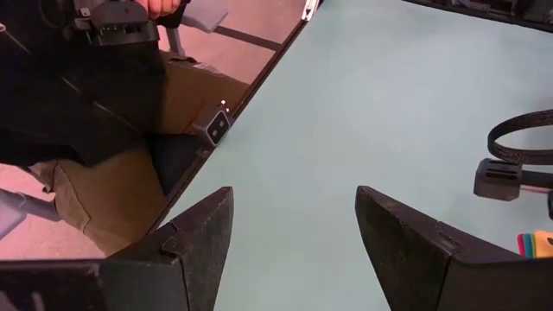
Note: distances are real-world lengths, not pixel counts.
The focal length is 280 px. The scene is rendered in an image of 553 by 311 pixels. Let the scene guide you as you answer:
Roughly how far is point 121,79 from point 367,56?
565mm

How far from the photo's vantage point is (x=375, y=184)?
1.261 feet

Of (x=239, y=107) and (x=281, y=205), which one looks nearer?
(x=281, y=205)

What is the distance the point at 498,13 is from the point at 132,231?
0.829 meters

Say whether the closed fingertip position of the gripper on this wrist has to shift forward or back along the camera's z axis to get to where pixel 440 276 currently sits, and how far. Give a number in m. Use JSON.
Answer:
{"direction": "back", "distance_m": 0.046}

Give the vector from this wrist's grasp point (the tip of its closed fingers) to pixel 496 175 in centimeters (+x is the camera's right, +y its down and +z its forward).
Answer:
(18.8, 0.0, 14.2)

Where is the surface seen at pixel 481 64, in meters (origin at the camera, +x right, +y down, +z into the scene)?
(0.347, -0.152, 0.469)

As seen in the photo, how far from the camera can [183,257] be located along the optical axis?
0.061 metres

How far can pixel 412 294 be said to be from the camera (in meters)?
0.073

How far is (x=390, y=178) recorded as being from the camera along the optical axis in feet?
1.268

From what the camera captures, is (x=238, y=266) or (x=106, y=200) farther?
(x=106, y=200)

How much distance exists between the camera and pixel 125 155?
2.418ft

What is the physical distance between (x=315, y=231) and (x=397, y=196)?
0.117 m

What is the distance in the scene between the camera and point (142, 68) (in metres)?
0.728

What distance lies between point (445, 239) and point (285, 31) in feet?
5.758

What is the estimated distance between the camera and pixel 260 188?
1.307ft

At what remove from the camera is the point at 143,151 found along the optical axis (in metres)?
0.806

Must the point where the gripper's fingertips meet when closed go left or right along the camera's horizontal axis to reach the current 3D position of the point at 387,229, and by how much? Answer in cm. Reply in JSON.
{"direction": "right", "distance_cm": 2.3}

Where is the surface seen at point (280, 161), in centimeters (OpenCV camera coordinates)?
(0.9, 0.8, 41.7)

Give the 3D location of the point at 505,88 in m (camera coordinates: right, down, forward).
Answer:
(0.362, -0.105, 0.440)

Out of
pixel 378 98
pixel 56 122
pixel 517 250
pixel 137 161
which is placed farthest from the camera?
pixel 137 161

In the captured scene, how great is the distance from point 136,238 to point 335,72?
0.513m

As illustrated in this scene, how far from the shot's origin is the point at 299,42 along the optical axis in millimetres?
538

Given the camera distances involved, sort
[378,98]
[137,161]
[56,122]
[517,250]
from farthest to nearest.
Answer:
[137,161], [56,122], [378,98], [517,250]

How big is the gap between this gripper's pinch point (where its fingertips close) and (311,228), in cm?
26.8

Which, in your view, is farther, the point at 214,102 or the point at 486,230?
the point at 214,102

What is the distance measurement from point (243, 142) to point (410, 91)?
28.1cm
